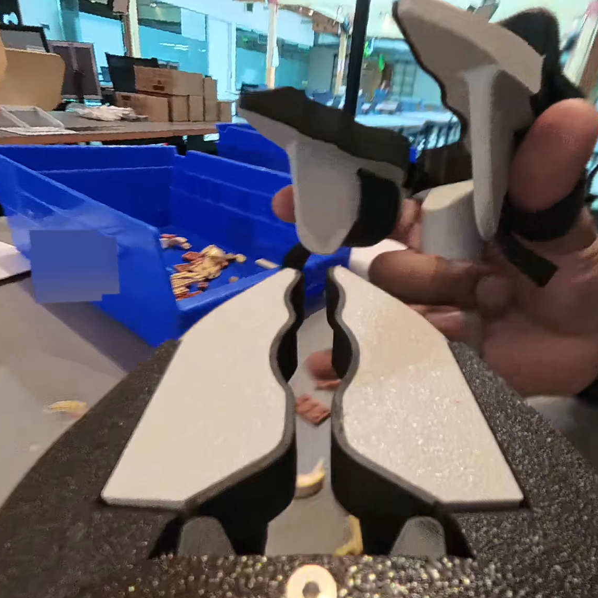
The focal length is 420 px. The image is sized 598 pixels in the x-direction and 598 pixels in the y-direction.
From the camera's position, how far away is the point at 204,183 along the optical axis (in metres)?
0.521

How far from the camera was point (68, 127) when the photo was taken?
74.48 inches

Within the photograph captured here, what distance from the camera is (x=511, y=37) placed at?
0.119 meters

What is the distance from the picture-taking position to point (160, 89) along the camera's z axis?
2560mm

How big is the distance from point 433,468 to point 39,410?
0.836 ft

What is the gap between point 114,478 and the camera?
66mm

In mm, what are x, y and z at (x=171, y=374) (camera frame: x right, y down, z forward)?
(-26, 15, 86)

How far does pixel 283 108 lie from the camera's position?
16.5 centimetres

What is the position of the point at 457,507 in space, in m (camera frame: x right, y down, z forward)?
(0.023, 0.031, 0.061)

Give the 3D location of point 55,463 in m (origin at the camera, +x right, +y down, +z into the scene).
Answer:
(-0.040, 0.027, 0.069)

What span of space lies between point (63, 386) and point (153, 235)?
0.115 meters

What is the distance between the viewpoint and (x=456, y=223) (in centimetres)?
17.7

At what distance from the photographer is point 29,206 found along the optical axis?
372 millimetres

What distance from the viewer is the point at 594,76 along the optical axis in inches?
177.39
